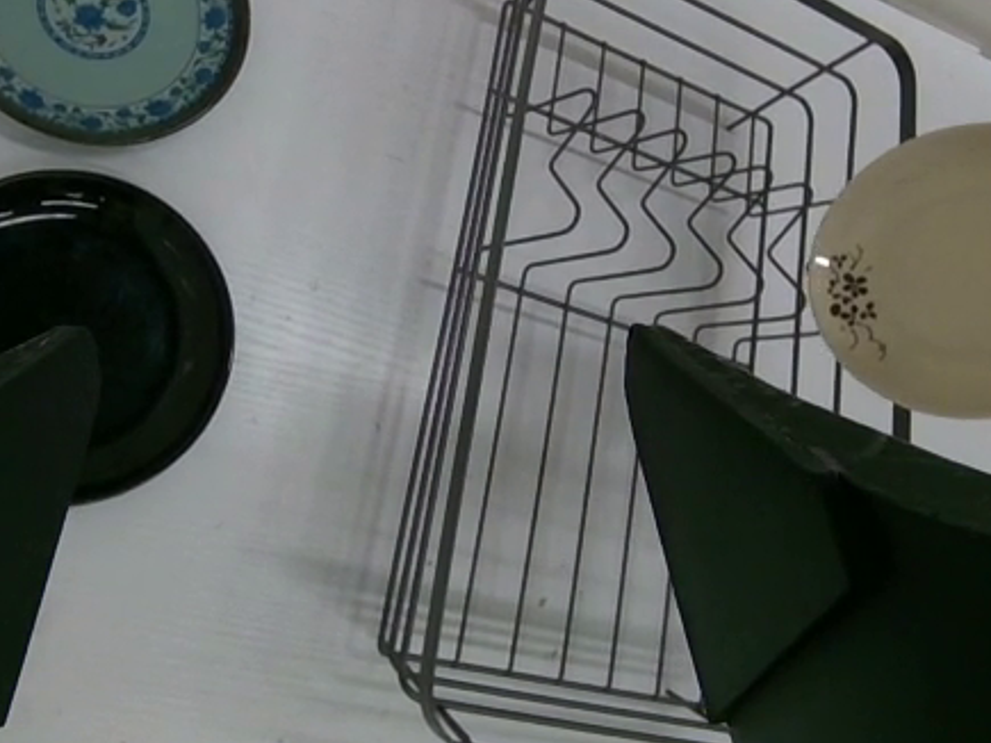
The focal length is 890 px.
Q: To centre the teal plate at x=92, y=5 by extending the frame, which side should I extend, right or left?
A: left
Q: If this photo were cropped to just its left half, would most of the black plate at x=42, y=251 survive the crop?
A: yes
